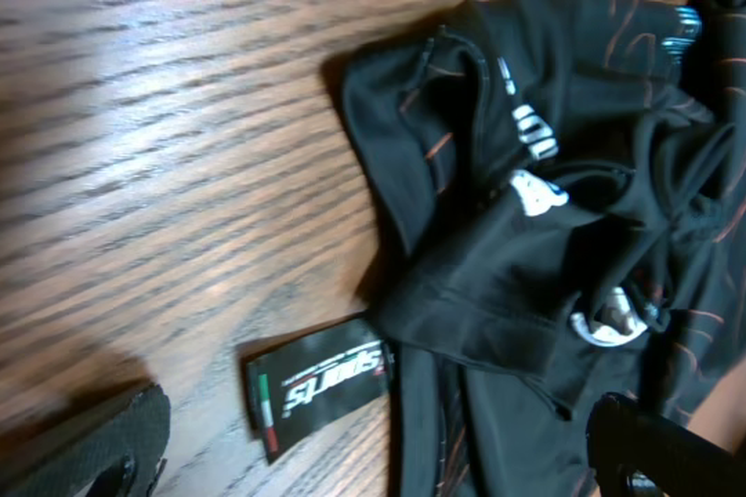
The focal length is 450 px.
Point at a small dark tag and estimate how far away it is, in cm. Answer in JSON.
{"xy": [315, 378], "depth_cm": 12.0}
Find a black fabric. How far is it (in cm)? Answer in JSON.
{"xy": [684, 167], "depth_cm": 14.8}
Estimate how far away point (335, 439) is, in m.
0.132
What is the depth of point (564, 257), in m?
0.174
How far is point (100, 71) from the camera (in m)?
0.078
